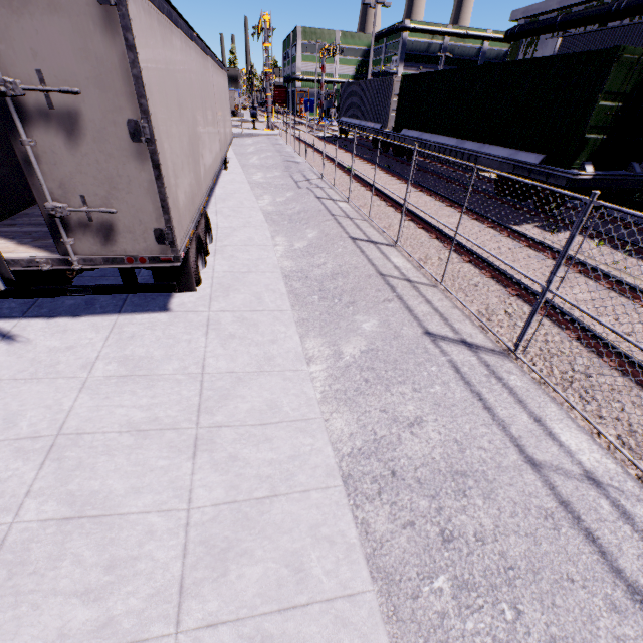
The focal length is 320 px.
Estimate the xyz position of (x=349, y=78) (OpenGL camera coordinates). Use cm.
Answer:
(609, 5344, -7081)

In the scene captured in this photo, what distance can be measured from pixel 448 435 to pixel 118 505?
121 inches

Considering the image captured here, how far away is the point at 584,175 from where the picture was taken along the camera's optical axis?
28.4 feet

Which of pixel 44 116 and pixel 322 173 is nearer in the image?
pixel 44 116

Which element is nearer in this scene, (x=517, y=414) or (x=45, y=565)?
(x=45, y=565)

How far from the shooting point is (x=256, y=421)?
3236 mm

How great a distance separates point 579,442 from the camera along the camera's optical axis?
340cm

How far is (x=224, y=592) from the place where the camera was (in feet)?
6.90

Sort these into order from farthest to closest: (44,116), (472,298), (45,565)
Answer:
1. (472,298)
2. (44,116)
3. (45,565)

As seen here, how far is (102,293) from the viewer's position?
432cm

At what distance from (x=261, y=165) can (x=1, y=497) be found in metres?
18.9

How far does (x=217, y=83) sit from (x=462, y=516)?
12755 millimetres

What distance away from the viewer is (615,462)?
3.23 m

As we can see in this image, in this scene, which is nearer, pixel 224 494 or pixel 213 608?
pixel 213 608

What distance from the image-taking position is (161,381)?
143 inches

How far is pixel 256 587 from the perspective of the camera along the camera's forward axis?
84.0 inches

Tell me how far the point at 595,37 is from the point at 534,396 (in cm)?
2341

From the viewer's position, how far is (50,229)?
12.1ft

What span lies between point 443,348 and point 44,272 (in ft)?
19.4

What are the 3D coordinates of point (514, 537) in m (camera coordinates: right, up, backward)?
(1.57, -1.75, -2.61)

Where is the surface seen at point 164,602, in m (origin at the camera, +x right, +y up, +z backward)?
(-1.00, -1.79, -2.05)

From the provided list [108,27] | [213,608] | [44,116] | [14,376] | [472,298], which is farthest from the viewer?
[472,298]

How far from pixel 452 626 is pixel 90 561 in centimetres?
252
